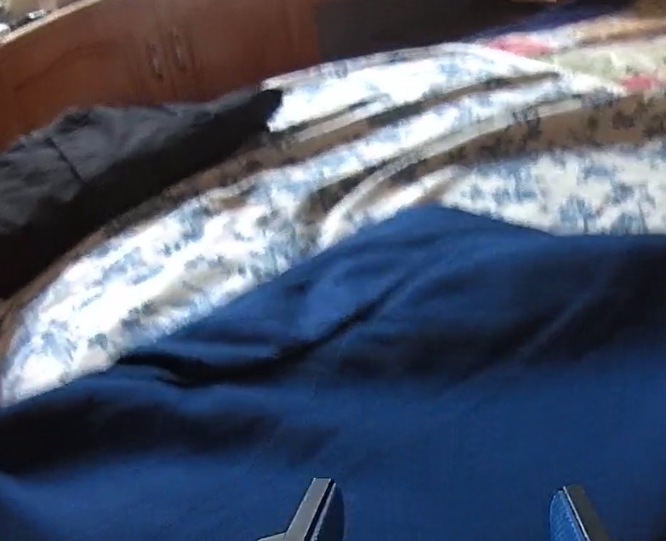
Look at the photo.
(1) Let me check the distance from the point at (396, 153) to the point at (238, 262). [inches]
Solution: Straight line: 7.2 inches.
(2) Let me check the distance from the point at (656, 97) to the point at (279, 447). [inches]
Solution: Straight line: 21.6 inches.
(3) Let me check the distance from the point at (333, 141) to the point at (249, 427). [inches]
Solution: Straight line: 17.1 inches.
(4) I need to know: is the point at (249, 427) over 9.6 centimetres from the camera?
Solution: yes
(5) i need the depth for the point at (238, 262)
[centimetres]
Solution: About 38.5 centimetres.
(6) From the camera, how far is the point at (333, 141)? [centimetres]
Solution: The camera is 55.5 centimetres from the point at (333, 141).
